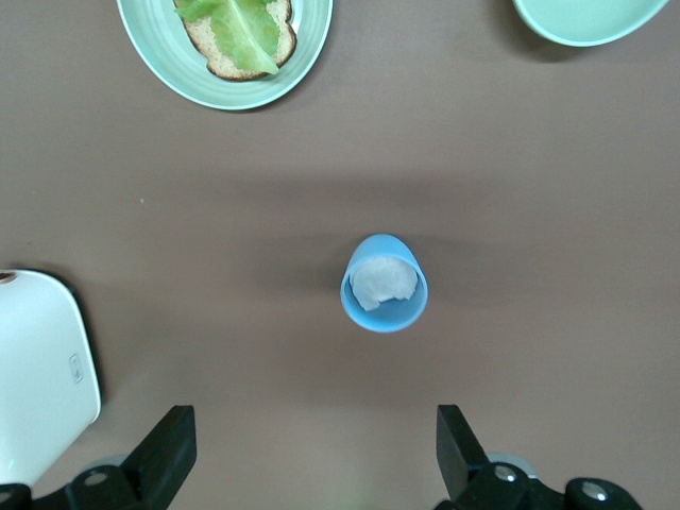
Would a small leftward shift of the gripper, as seen by the wrist camera, take it away from or toward the cup?

Away from.

In the camera's view, which way, right or left, should the cup be pushed to move it toward the gripper?

Left.

